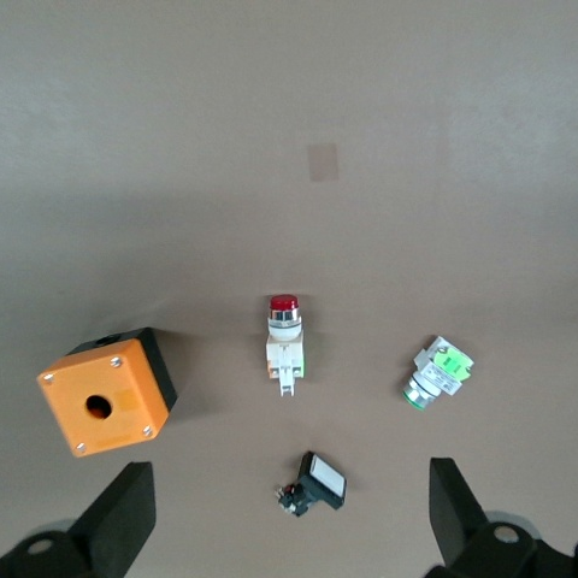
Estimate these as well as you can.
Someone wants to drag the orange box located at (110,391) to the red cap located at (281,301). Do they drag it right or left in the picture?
right
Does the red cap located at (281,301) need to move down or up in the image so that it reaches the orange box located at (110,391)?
down
